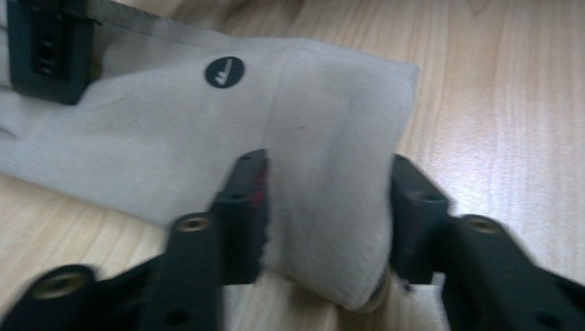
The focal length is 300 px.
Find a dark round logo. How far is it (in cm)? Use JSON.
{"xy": [224, 72], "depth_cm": 11.5}
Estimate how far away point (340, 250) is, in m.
0.08
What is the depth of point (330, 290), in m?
0.08
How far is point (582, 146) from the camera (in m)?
0.11
